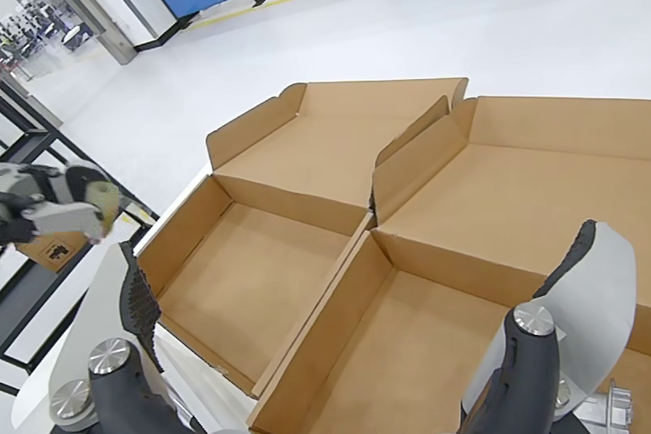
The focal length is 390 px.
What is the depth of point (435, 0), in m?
2.33
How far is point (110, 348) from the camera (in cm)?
7.6
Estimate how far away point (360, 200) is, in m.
0.44
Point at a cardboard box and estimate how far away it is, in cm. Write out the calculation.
Location: (245, 258)
Edge pixels: (183, 341), (357, 83)
Apparent span = sqrt((357 - 183)^2 + (341 - 83)^2) = 311 px
Real span: about 45.7 cm
Distance from the camera = focal length * real span / apparent span = 390 * 45.7 / 311 = 57.3 cm
